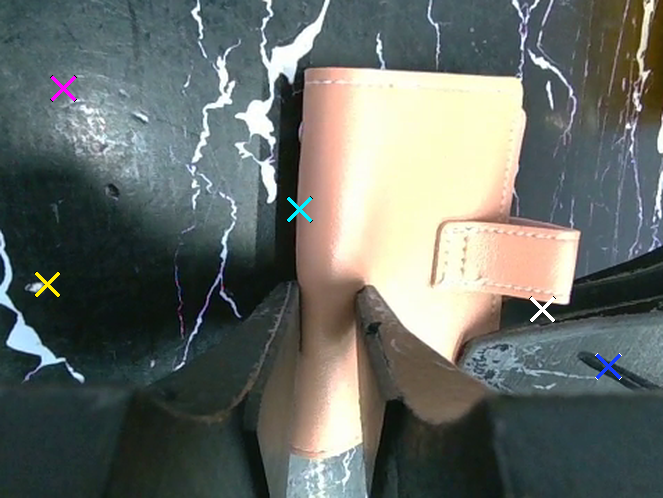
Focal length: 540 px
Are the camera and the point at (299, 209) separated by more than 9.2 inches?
No.

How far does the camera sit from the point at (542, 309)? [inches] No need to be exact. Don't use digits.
Seven inches.

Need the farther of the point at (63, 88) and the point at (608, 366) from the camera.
The point at (608, 366).

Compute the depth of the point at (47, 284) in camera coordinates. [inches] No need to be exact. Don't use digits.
Five inches.

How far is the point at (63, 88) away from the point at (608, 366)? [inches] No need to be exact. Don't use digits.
Six inches.

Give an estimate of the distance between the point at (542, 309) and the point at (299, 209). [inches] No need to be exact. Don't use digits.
Four inches.

